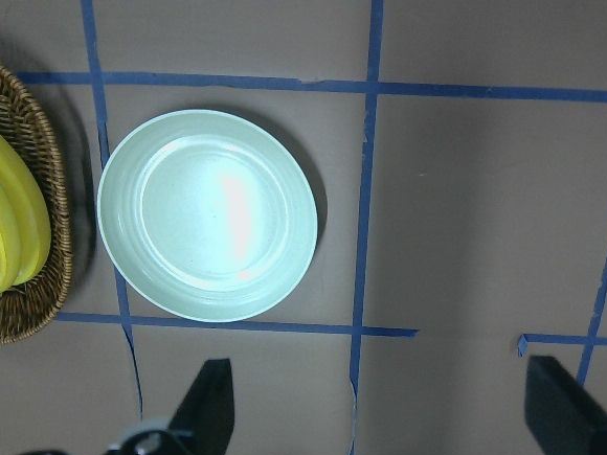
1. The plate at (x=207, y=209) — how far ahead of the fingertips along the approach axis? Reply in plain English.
The remaining forward travel before the fingers are even with the plate at (x=207, y=209) is 11.7 in.
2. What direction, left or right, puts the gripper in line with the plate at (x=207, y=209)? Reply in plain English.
To center on the plate at (x=207, y=209), the arm must translate left.
